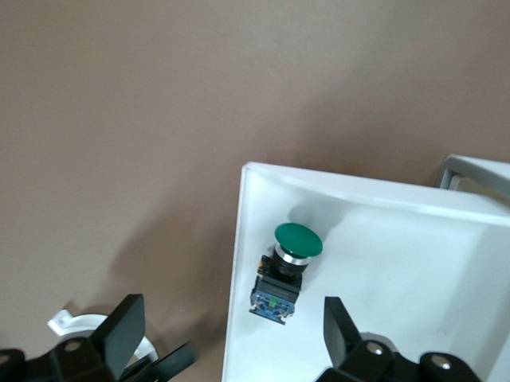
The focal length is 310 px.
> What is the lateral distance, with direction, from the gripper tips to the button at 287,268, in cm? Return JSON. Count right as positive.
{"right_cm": 3.4}
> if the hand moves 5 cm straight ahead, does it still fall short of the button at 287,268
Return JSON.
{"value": true}
